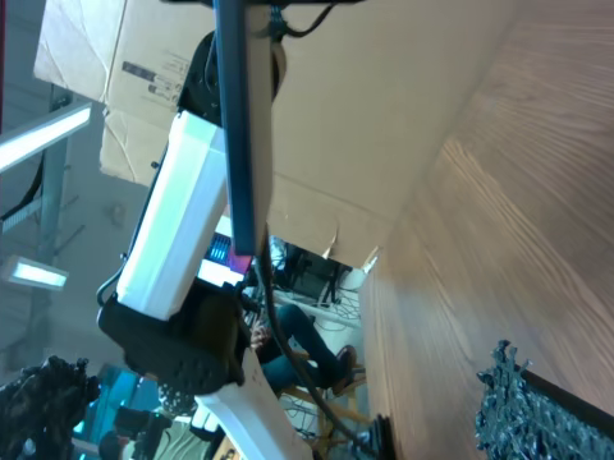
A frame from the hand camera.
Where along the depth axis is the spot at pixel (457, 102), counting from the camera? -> 82.5 cm
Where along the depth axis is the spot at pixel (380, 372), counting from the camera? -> 75.0 cm
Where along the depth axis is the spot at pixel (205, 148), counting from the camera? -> 28.2 cm
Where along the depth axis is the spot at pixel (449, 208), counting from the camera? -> 72.1 cm
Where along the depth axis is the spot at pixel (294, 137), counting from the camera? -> 89.1 cm
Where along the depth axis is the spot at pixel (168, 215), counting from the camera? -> 30.7 cm
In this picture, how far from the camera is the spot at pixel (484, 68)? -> 79.3 cm
